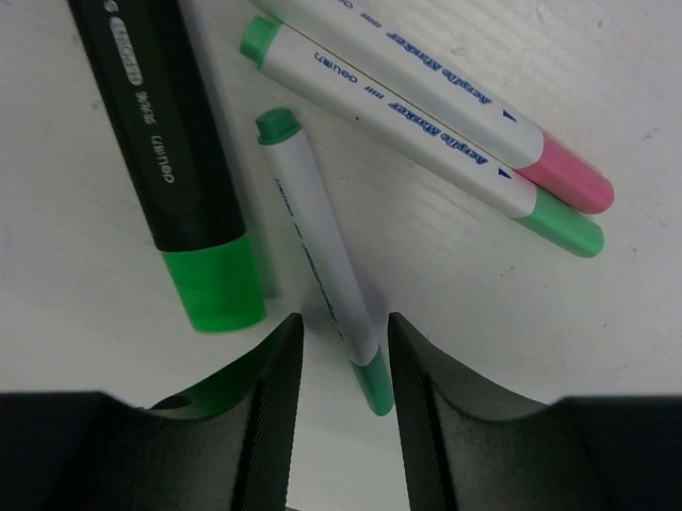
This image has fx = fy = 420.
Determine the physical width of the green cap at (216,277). 2.5 cm
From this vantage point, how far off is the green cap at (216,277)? 12.8 cm
